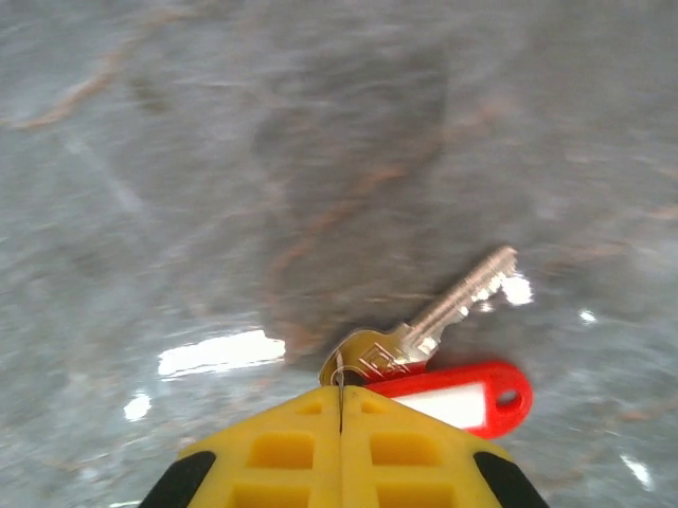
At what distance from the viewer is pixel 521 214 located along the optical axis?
3.45 inches

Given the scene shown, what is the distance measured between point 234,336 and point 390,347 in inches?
1.49

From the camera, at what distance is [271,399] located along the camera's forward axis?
107mm

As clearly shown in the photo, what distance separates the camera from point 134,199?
0.301 ft

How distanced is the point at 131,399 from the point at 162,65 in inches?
3.31

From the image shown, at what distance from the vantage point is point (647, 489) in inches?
4.27

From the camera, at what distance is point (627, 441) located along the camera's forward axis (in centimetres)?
10.4

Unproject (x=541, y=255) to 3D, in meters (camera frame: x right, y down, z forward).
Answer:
(0.043, 0.001, 0.090)

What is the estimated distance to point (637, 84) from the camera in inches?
3.09

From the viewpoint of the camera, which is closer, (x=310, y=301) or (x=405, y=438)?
(x=405, y=438)

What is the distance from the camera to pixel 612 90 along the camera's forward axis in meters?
0.079

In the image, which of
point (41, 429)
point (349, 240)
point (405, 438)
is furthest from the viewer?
point (41, 429)

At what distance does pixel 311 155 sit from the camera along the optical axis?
0.284 ft

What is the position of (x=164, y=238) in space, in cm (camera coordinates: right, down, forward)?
(-4.1, -0.3, 9.4)

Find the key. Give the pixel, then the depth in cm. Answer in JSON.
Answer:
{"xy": [458, 293], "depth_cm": 9.3}

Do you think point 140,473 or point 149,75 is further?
point 140,473

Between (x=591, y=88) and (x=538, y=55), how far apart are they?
12mm

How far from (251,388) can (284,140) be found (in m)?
0.063
